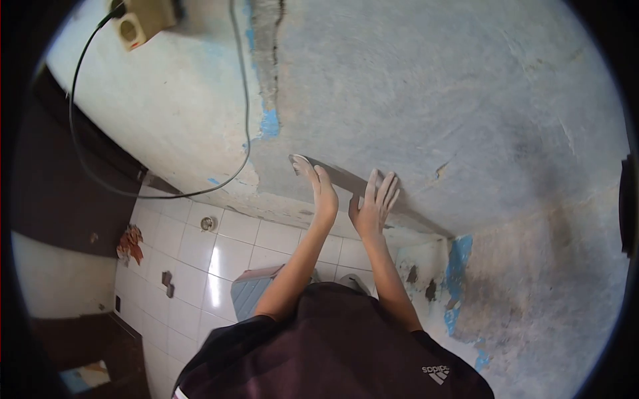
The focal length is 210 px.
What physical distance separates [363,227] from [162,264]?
62.63 inches

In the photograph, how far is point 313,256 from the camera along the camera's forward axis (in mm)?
405

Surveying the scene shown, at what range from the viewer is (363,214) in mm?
477

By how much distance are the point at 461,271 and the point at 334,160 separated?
786 mm

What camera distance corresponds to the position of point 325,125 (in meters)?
0.335

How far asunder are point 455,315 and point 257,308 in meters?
0.832

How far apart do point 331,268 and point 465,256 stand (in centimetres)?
89.5

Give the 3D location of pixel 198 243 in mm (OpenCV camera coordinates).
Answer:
(-888, 264, 1246)

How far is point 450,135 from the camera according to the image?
27.3cm

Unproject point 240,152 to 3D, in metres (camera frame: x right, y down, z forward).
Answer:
(-0.207, -0.135, 0.473)

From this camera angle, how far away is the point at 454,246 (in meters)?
0.840

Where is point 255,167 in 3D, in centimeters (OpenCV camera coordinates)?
(-19.4, -11.0, 55.9)

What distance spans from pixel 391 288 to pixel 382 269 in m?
0.051

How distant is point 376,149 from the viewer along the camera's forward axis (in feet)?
1.200

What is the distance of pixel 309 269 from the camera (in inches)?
15.80

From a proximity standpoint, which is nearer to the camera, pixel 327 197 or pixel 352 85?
pixel 352 85

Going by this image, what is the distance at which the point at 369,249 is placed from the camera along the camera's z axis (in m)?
0.473

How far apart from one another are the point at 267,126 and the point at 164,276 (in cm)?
151.6

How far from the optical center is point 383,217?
49.1 cm
